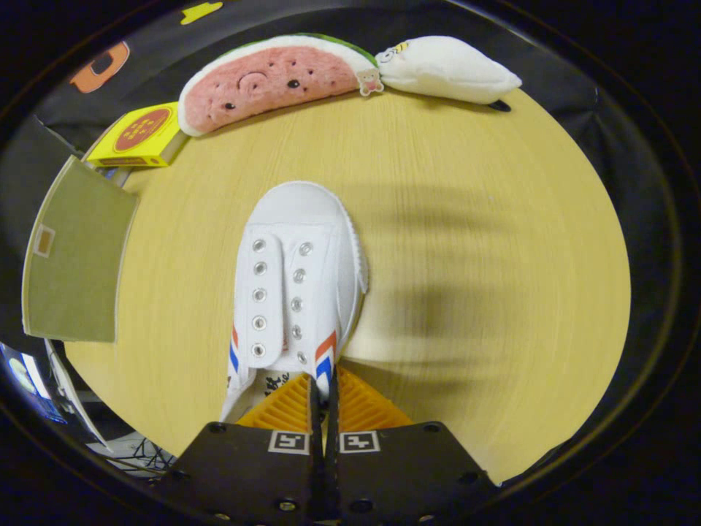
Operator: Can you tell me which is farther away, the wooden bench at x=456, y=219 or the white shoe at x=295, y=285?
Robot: wooden bench
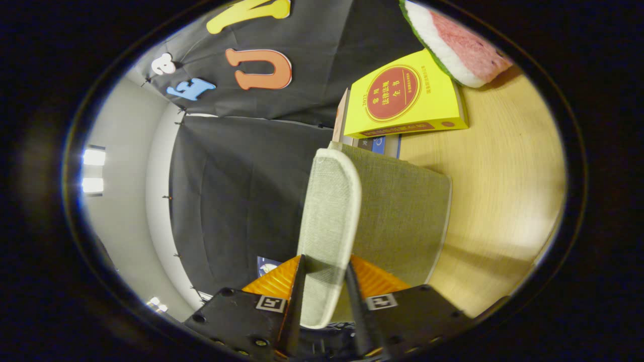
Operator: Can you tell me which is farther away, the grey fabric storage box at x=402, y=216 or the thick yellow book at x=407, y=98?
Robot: thick yellow book
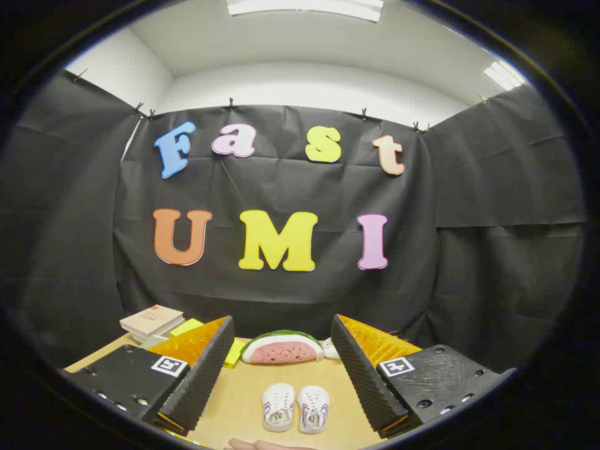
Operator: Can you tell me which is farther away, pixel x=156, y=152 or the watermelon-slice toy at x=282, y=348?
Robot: pixel x=156, y=152
